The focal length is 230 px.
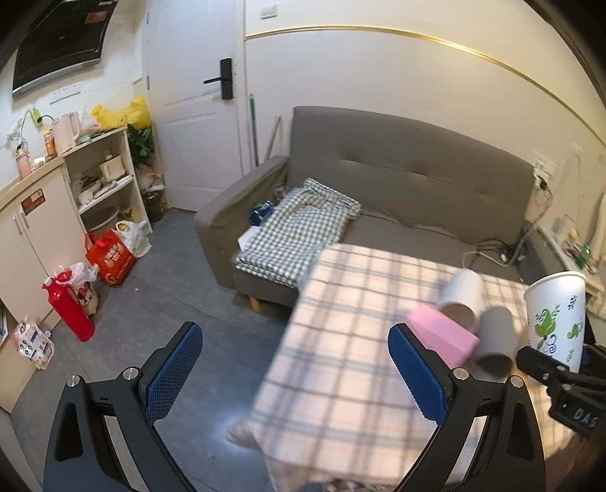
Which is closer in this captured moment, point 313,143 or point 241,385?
point 241,385

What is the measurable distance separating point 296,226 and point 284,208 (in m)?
0.092

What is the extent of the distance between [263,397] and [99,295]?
4.296ft

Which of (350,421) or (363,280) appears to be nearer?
(350,421)

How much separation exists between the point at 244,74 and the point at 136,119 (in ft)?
2.600

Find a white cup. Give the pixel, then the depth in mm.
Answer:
[460,299], 255 mm

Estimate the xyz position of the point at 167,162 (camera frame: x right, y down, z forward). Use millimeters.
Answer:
(-960, -730, 1468)

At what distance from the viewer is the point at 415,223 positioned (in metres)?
0.898

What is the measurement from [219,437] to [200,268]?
2.758ft

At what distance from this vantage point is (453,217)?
81.1 cm

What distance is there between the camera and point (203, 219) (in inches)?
27.56

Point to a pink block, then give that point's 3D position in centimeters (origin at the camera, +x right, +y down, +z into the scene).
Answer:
(441, 335), at (17.8, 9.2, 23.1)

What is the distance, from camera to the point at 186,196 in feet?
5.246

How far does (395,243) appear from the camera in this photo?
81.1cm

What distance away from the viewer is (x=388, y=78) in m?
0.708

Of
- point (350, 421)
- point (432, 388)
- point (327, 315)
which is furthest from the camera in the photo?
point (327, 315)

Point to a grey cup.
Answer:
[496, 337]

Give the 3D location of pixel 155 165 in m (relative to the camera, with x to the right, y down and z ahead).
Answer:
(-1.113, -0.748, 1.519)

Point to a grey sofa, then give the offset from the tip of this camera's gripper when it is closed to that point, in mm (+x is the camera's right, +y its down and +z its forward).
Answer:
(398, 182), offset (426, -351, 723)

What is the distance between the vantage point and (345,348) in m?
0.283

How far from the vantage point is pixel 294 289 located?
71.4 cm
